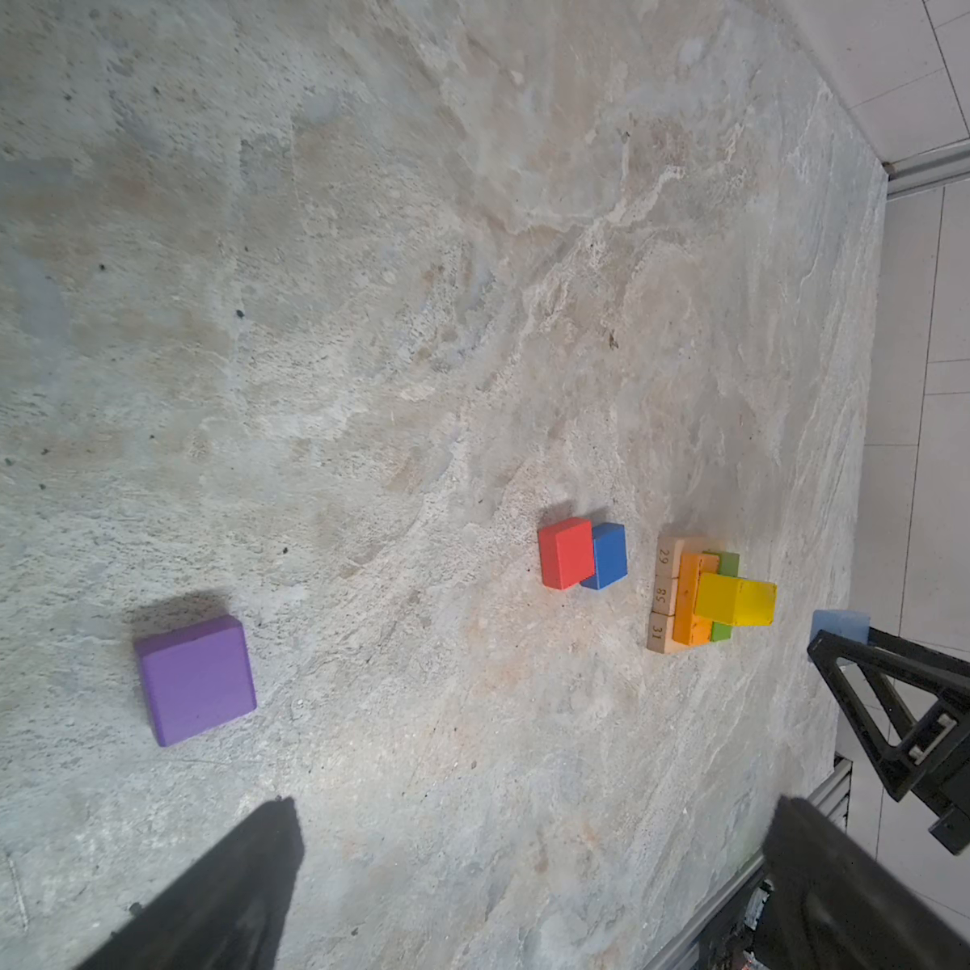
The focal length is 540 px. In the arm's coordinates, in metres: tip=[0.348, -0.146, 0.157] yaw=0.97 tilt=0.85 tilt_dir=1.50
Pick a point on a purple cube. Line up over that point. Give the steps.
Purple cube: pixel (198, 681)
Going straight down, the gripper lands at: (246, 642)
Gap right in the image ≈ -0.018 m
Gap up in the image ≈ -0.005 m
Image right, in the arm's axes = (cos(yaw), sin(yaw)) = (cos(0.97), sin(0.97)) = (0.565, 0.825)
Image up, in the arm's axes = (-sin(yaw), cos(yaw)) = (-0.825, 0.565)
Move = gap right × image right + gap up × image up = -0.018 × (0.565, 0.825) + (-0.005) × (-0.825, 0.565) = (-0.006, -0.018) m
New position = tip + move = (0.348, -0.146) + (-0.006, -0.018) = (0.342, -0.164) m
Distance to move = √((-0.006)² + (-0.018)²) = 0.019 m
Already lined up (within 0.02 m)? 0.019 < 0.02, so yes
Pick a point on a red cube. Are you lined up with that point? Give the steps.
Red cube: pixel (570, 537)
Going straight down, the gripper lands at: (246, 642)
Gap right in the image ≈ 0.158 m
Gap up in the image ≈ 0.024 m
Image right, in the arm's axes = (cos(yaw), sin(yaw)) = (cos(0.97), sin(0.97)) = (0.565, 0.825)
Image up, in the arm's axes = (-sin(yaw), cos(yaw)) = (-0.825, 0.565)
Move = gap right × image right + gap up × image up = 0.158 × (0.565, 0.825) + 0.024 × (-0.825, 0.565) = (0.069, 0.144) m
New position = tip + move = (0.348, -0.146) + (0.069, 0.144) = (0.417, -0.002) m
Distance to move = √(0.069² + 0.144²) = 0.160 m
Lined up (within 0.02 m)? 0.160 ≥ 0.02, so no
